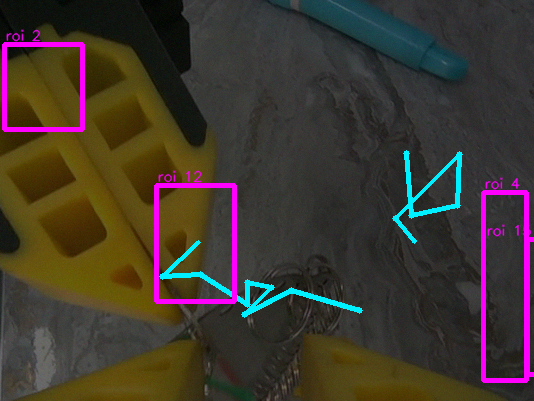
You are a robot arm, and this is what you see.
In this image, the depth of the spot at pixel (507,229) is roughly 333 millimetres.
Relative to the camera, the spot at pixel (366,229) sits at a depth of 330 millimetres.
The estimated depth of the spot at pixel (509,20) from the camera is 475 millimetres.
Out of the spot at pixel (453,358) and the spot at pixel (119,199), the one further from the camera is the spot at pixel (453,358).
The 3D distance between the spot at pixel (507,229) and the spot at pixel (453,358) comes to 107 millimetres.
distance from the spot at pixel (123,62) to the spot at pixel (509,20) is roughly 495 millimetres
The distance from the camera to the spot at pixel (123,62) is 96 millimetres.
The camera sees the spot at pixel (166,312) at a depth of 95 millimetres.
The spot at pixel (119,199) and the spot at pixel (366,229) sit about 258 millimetres from each other.
